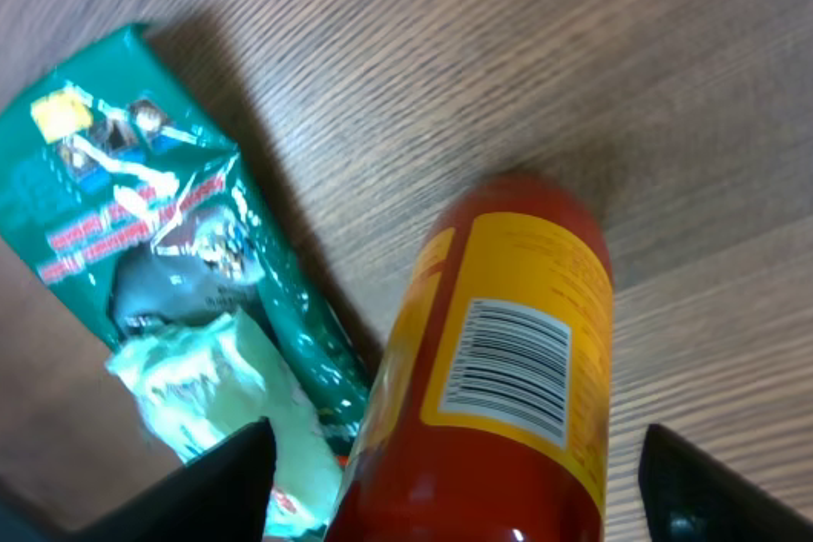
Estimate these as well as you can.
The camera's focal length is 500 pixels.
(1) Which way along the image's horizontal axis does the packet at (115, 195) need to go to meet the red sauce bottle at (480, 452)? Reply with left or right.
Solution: Right.
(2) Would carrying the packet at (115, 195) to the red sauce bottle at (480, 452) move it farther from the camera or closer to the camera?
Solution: Closer.
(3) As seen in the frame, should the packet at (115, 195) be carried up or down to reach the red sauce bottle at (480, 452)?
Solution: Down.
